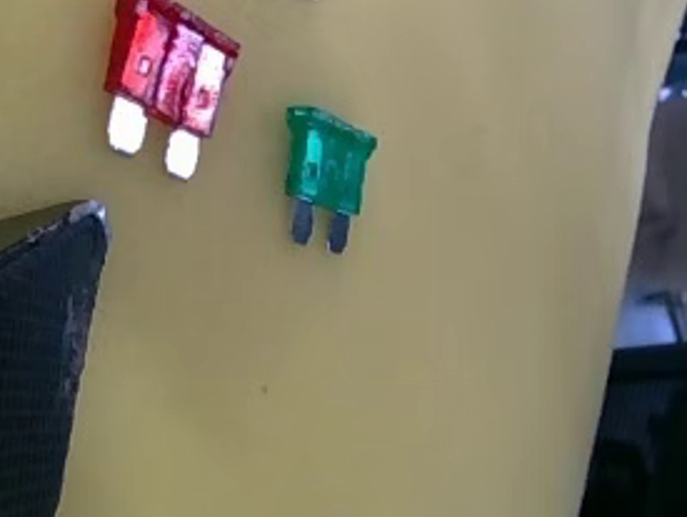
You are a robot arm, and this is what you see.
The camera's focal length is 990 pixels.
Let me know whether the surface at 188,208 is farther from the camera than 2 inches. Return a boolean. true
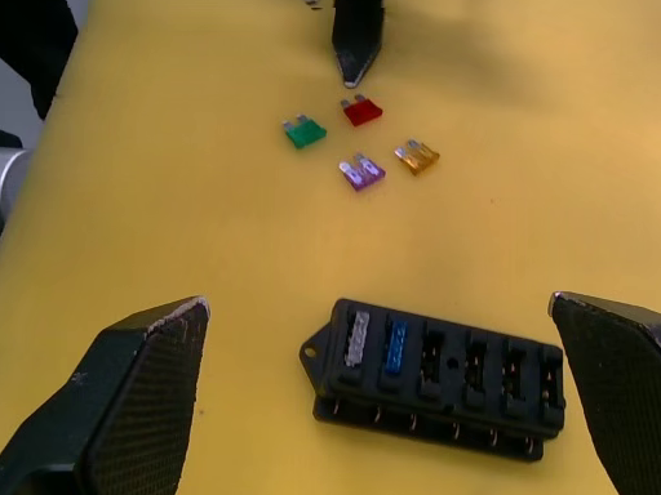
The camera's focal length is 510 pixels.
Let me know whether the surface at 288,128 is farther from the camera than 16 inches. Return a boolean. false
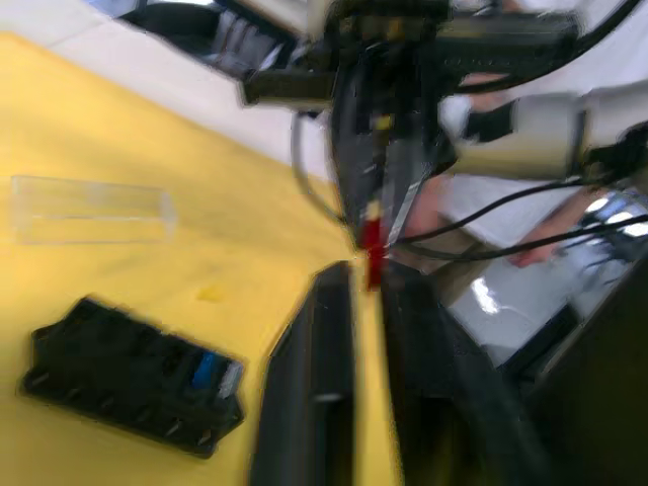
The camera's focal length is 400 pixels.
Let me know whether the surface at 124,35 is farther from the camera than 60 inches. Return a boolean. false
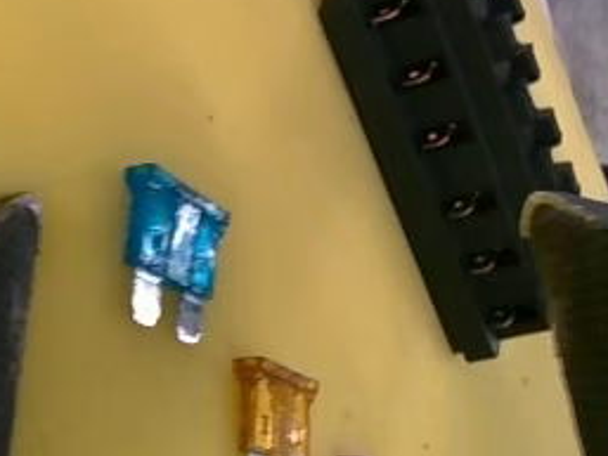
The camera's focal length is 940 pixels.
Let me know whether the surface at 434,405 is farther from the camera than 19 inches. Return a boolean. false
